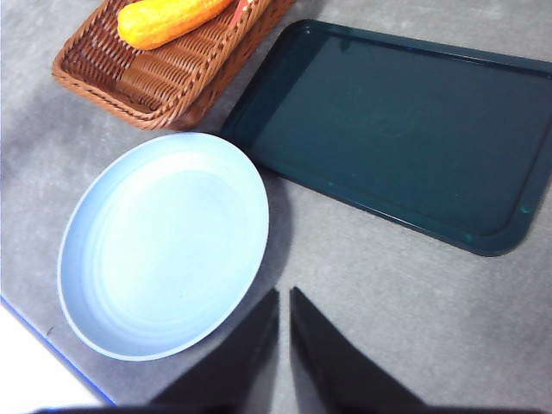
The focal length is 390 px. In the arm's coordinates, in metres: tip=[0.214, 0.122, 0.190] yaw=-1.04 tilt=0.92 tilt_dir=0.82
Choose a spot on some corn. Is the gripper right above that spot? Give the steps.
Corn: pixel (150, 23)
Going straight down, the gripper lands at: (368, 362)
Error right in the image ≈ -0.184 m
Error up in the image ≈ 0.326 m
Image right, in the arm's axes = (cos(yaw), sin(yaw)) = (cos(-1.04), sin(-1.04)) = (0.506, -0.862)
Image up, in the arm's axes = (-sin(yaw), cos(yaw)) = (0.862, 0.506)
Move = error right × image right + error up × image up = -0.184 × (0.506, -0.862) + 0.326 × (0.862, 0.506) = (0.188, 0.324) m
Target = tip + move = (0.214, 0.122) + (0.188, 0.324) = (0.402, 0.446) m
Distance to move = √(0.188² + 0.324²) = 0.375 m
Lined up (within 0.02 m)? 0.375 ≥ 0.02, so no
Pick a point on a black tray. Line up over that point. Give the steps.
Black tray: pixel (424, 134)
Going straight down, the gripper lands at: (368, 362)
Error right in the image ≈ 0.061 m
Error up in the image ≈ 0.165 m
Image right, in the arm's axes = (cos(yaw), sin(yaw)) = (cos(-1.04), sin(-1.04)) = (0.506, -0.862)
Image up, in the arm's axes = (-sin(yaw), cos(yaw)) = (0.862, 0.506)
Move = error right × image right + error up × image up = 0.061 × (0.506, -0.862) + 0.165 × (0.862, 0.506) = (0.173, 0.031) m
Target = tip + move = (0.214, 0.122) + (0.173, 0.031) = (0.387, 0.153) m
Distance to move = √(0.173² + 0.031²) = 0.176 m
Lined up before the move (within 0.02 m)? 0.176 ≥ 0.02, so no
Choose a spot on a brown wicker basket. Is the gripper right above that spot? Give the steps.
Brown wicker basket: pixel (166, 86)
Going straight down, the gripper lands at: (368, 362)
Error right in the image ≈ -0.186 m
Error up in the image ≈ 0.278 m
Image right, in the arm's axes = (cos(yaw), sin(yaw)) = (cos(-1.04), sin(-1.04)) = (0.506, -0.862)
Image up, in the arm's axes = (-sin(yaw), cos(yaw)) = (0.862, 0.506)
Move = error right × image right + error up × image up = -0.186 × (0.506, -0.862) + 0.278 × (0.862, 0.506) = (0.146, 0.301) m
Target = tip + move = (0.214, 0.122) + (0.146, 0.301) = (0.360, 0.423) m
Distance to move = √(0.146² + 0.301²) = 0.335 m
Lined up (within 0.02 m)? 0.335 ≥ 0.02, so no
